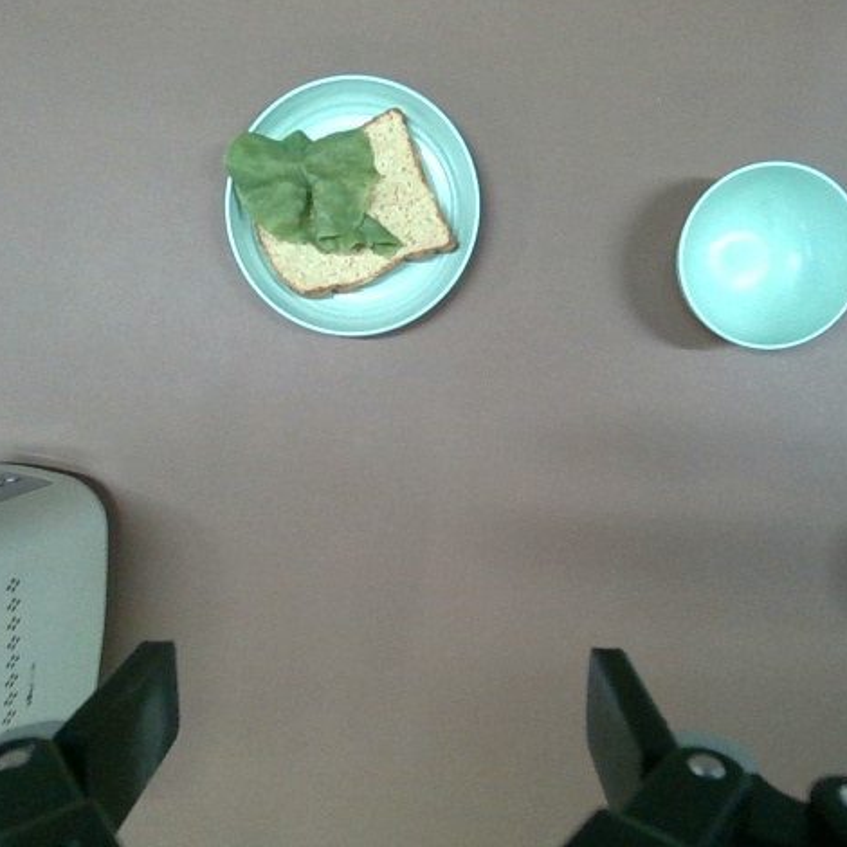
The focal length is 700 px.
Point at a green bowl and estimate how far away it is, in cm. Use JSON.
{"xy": [772, 244], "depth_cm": 54.4}
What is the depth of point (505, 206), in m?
0.560
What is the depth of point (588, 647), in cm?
59.2
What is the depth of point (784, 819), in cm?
10.0
